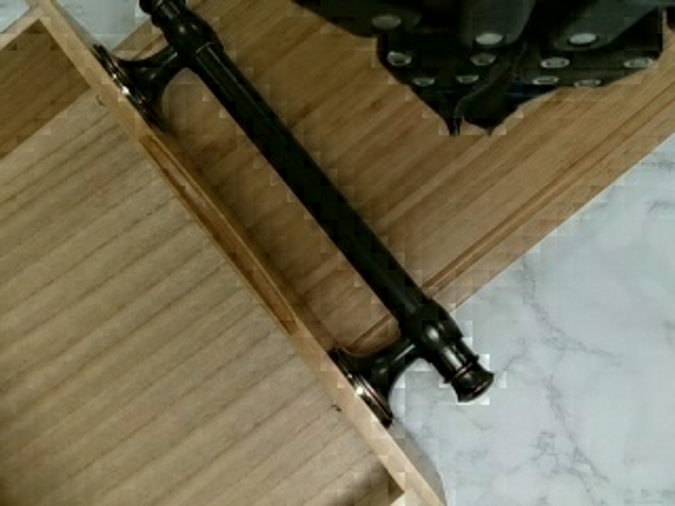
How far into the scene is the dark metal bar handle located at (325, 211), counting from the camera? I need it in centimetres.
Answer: approximately 37.3 centimetres
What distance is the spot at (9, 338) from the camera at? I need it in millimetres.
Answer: approximately 443 millimetres
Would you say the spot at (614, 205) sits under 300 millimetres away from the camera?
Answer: nope
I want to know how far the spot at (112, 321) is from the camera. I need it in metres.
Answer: approximately 0.436 metres
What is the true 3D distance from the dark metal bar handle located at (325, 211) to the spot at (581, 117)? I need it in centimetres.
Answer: approximately 18.4 centimetres
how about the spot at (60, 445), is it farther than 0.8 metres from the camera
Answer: nope
